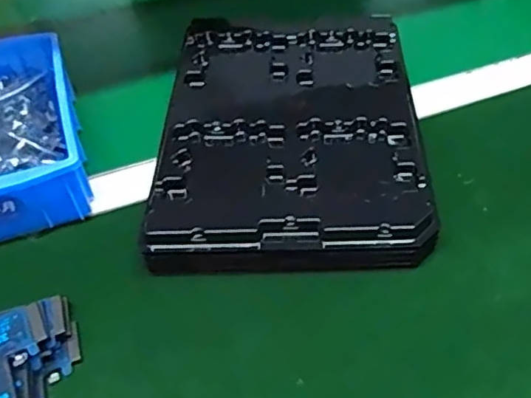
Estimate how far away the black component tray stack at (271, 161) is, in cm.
50.8
